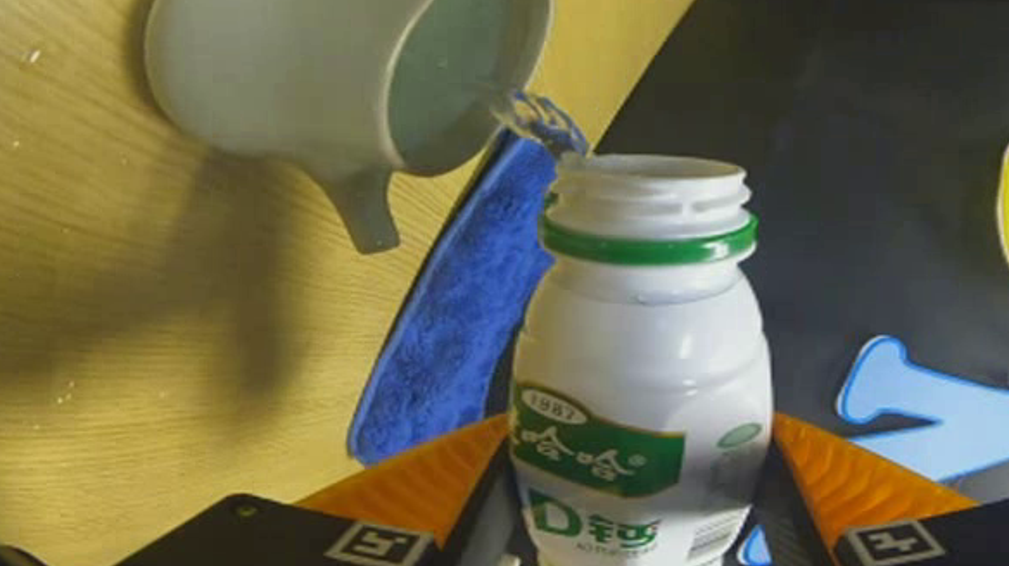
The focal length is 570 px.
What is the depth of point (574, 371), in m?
0.102
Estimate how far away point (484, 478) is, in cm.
11.1
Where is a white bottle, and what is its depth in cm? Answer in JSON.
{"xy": [641, 347], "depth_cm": 9.9}
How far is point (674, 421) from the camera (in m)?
0.101
